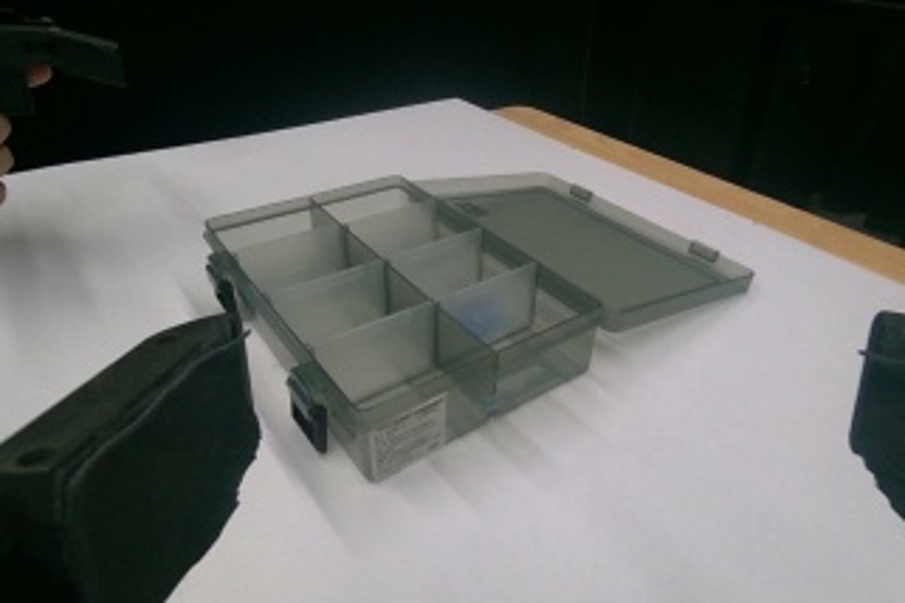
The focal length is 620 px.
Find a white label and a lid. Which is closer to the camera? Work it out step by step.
White label: at (407, 440), depth ≈ 24.8 cm
Lid: at (652, 271), depth ≈ 39.2 cm
Compare the depths: 24.8 < 39.2
Closer to the camera: white label
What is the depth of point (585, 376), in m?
0.312
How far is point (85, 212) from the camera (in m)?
0.442
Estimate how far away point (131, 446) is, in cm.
6.2
